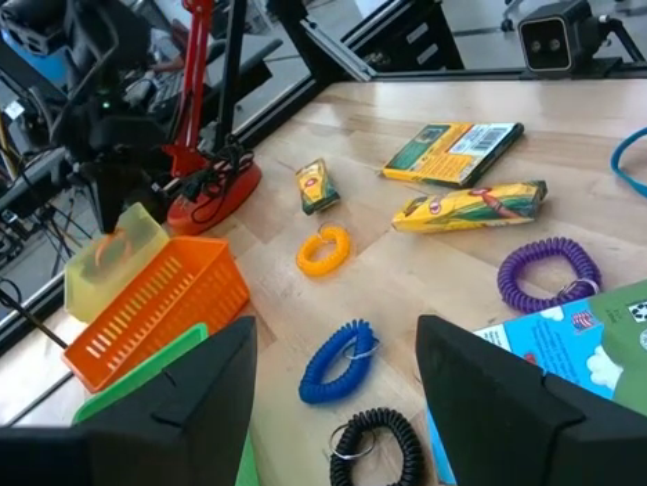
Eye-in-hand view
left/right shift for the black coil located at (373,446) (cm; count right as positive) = +2.8
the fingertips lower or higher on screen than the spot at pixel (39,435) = higher
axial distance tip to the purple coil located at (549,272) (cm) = 12.9
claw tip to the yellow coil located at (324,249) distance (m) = 0.279
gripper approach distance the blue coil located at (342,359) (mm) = 146
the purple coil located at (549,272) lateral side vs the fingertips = right
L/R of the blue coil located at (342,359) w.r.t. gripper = right
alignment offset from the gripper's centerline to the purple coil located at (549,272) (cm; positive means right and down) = [+12.6, +3.7]
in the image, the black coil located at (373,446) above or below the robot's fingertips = below
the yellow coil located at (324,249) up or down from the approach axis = down
